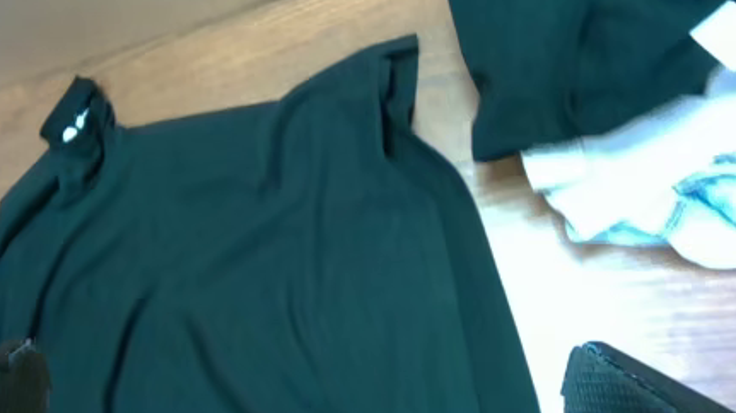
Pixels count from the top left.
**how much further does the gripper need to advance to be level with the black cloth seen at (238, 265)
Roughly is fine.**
~0.36 meters.

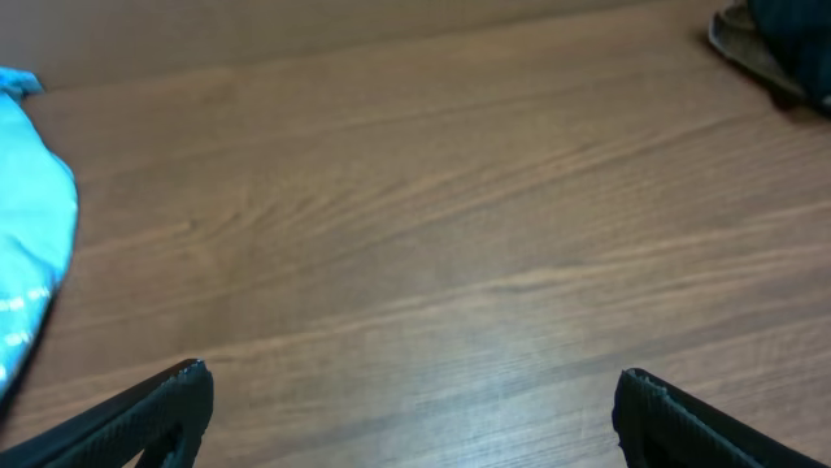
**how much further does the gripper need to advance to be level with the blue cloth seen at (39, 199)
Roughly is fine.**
~0.26 meters.

